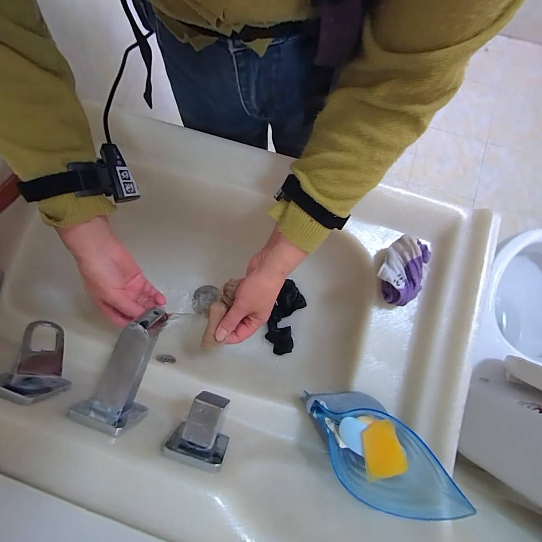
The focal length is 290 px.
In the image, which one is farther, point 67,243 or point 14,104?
point 67,243

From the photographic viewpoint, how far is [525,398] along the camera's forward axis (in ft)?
2.144

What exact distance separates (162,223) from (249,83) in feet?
0.927

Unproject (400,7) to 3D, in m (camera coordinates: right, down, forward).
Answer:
(0.088, -0.179, 0.194)

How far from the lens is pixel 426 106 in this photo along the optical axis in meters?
0.237

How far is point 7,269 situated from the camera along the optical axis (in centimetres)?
44.9

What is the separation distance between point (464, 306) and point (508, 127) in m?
1.608

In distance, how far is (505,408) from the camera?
2.191 feet

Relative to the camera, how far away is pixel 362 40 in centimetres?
23.8

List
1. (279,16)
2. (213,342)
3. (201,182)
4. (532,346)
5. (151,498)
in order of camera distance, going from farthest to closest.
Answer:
(532,346)
(201,182)
(213,342)
(151,498)
(279,16)

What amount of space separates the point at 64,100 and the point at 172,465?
1.220ft

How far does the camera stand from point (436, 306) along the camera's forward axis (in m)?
0.397

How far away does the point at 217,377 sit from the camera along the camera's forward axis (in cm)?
45.0

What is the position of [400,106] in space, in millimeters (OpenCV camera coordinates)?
(108, -137, 237)

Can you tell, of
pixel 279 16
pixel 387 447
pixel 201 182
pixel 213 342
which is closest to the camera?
pixel 279 16

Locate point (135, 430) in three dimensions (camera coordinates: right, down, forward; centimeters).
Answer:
(-14.6, 17.1, 30.7)

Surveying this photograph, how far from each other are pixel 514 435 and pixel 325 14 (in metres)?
0.831

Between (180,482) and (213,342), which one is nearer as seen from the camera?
(180,482)

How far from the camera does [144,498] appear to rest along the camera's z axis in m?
0.254

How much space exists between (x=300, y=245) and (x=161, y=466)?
0.261 m

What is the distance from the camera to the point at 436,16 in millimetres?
183

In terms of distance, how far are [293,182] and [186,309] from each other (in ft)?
1.071

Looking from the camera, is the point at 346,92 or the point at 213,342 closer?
the point at 346,92
